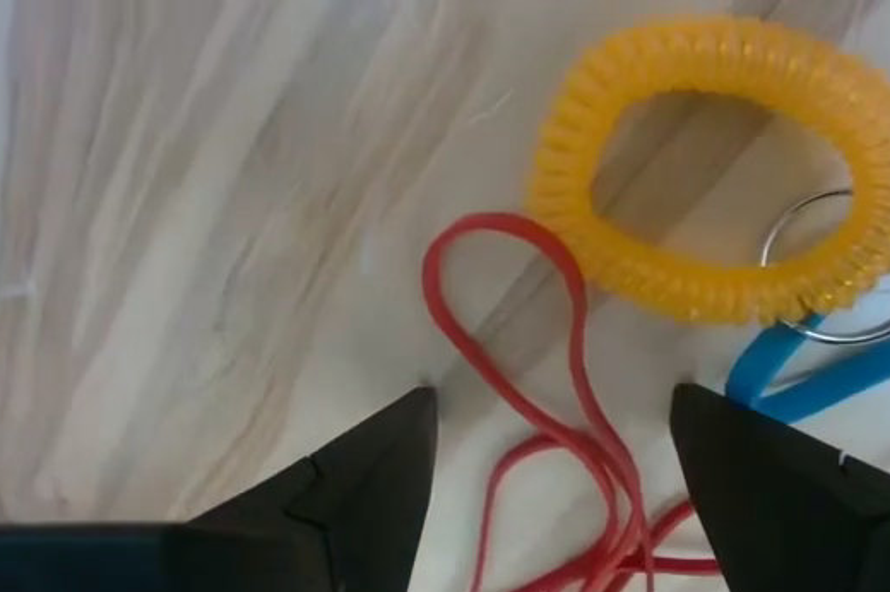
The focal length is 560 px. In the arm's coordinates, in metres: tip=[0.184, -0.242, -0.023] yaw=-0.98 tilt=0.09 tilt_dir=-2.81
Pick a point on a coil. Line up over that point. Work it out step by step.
Coil: pixel (728, 57)
Spot straight below the gripper: (564, 409)
Gap right in the picture ≈ 0.017 m
Gap up in the picture ≈ 0.063 m
Picture right, in the arm's axes = (cos(yaw), sin(yaw)) = (cos(-0.98), sin(-0.98)) = (0.557, -0.830)
Picture up, in the arm's axes = (-sin(yaw), cos(yaw)) = (0.830, 0.557)
Move = gap right × picture right + gap up × picture up = 0.017 × (0.557, -0.830) + 0.063 × (0.830, 0.557) = (0.062, 0.021) m
Target = tip + move = (0.184, -0.242) + (0.062, 0.021) = (0.246, -0.221) m
Distance to move = √(0.062² + 0.021²) = 0.065 m
Lined up before moving (within 0.02 m)? 0.065 ≥ 0.02, so no
